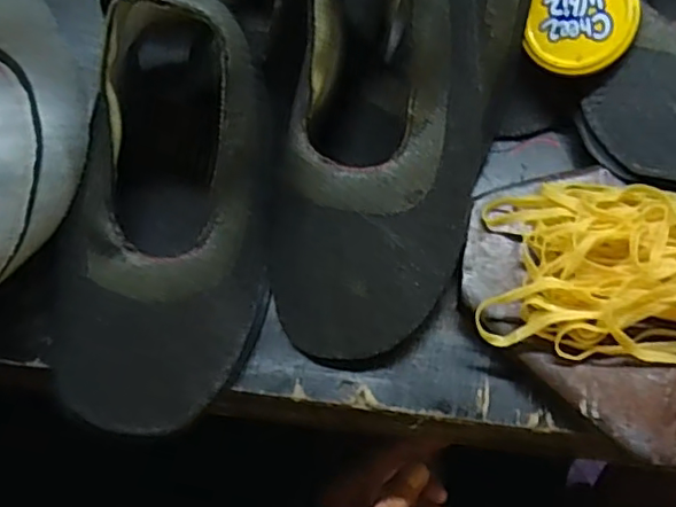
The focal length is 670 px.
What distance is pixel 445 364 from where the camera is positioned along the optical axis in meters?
0.384

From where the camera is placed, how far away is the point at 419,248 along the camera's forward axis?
1.225ft

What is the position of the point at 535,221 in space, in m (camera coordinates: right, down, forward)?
(0.114, -0.018, 0.378)

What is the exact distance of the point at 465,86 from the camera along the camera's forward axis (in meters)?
0.369

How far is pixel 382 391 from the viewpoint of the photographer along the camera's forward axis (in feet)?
1.251

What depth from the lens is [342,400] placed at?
14.96 inches

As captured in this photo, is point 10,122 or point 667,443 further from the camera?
point 10,122

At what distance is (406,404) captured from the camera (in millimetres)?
377

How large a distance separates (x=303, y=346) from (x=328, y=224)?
0.074 meters

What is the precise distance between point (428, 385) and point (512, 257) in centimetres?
8.8

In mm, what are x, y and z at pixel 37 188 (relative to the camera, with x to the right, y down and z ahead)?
(-164, -36, 384)

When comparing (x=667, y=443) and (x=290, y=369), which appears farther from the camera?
(x=290, y=369)

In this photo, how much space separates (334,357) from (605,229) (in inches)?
6.52

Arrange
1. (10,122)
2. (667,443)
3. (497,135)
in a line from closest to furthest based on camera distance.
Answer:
(667,443) < (10,122) < (497,135)

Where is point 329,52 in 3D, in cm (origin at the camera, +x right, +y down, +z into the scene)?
(-0.4, -11.6, 38.5)

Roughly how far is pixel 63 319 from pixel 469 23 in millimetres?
285

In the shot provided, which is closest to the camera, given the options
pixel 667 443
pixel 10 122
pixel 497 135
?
pixel 667 443

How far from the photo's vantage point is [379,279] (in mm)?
372

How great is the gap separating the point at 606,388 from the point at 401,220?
142 millimetres

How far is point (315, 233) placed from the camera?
0.380 m

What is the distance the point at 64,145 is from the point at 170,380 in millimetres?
146

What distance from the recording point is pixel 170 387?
14.93 inches

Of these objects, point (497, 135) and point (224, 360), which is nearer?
point (224, 360)
